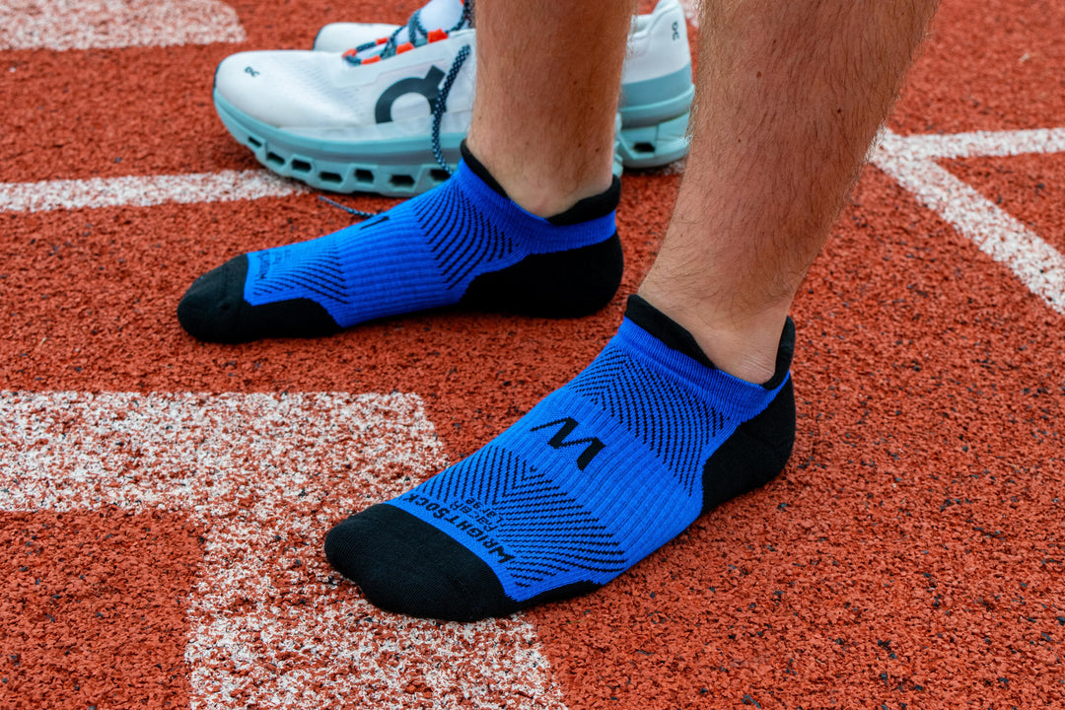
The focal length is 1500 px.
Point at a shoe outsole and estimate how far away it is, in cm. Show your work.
Position in the image: (411, 153)
Endpoints: (242, 144), (686, 150)
Size in pixels = sqrt((686 - 242)^2 + (150 - 144)^2) = 444 px
True size ≈ 28.0 cm
Depth = focal length * true size / size in pixels = 1500 * 28.0 / 444 = 94.6 cm
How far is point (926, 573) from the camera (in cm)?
67.2
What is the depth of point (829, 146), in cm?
62.5
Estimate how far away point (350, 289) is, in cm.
80.2
